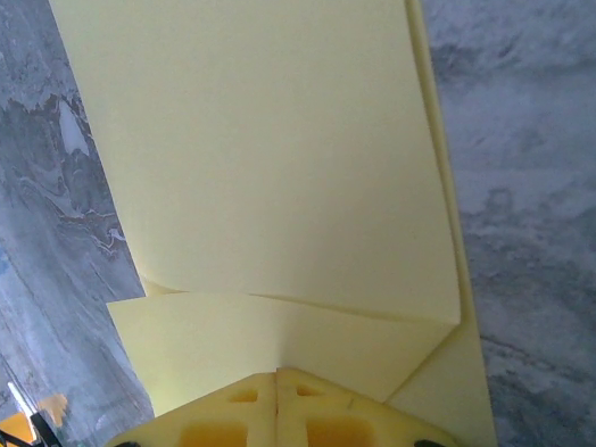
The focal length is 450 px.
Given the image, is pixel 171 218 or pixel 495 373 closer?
pixel 495 373

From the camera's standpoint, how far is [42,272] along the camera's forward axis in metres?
0.237

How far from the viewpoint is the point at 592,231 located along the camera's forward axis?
0.046m

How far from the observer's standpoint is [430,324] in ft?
0.206

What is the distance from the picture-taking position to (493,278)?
0.054m

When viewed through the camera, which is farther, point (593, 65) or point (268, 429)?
point (268, 429)

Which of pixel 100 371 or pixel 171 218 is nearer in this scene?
pixel 171 218

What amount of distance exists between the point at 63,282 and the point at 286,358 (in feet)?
0.535

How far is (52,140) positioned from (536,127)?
159 mm

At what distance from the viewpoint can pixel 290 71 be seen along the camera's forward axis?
0.218 ft

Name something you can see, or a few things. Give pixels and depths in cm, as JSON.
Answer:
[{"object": "sheet", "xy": [272, 145], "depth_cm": 7.4}]

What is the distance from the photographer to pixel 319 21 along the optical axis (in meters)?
0.060

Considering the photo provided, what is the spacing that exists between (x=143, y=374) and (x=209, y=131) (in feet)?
0.367

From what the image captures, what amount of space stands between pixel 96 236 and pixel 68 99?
47 millimetres

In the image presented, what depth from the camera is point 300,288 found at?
8.1 centimetres

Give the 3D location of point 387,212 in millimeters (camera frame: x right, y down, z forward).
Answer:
(12, -2, 62)

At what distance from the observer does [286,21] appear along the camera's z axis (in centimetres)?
6.4

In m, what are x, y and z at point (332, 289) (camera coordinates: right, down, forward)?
(0.006, 0.011, 0.075)
